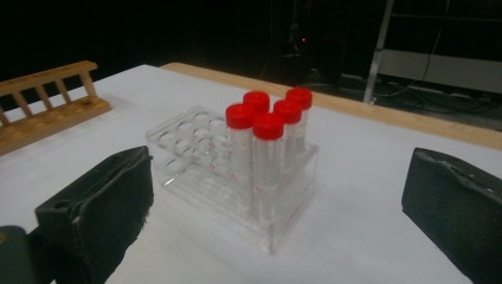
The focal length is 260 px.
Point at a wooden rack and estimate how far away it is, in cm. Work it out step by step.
Position in the image: (21, 131)
Endpoints: (36, 74), (56, 132)
Apparent size = √((56 - 36)² + (132 - 74)²) = 61 px
True size ≈ 9.0 cm
Depth = focal length · true size / apparent size = 260 · 9.0 / 61 = 38.4 cm
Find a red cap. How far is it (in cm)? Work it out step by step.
Position in the image: (269, 121)
Endpoints: (253, 126), (283, 126)
Apparent size = 283 - 253 = 30 px
True size ≈ 1.9 cm
Depth = focal length · true size / apparent size = 260 · 1.9 / 30 = 16.5 cm
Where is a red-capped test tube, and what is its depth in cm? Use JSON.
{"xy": [287, 108], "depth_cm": 18.0}
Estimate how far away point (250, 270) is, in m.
0.215
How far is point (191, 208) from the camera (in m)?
0.272
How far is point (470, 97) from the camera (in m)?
1.772
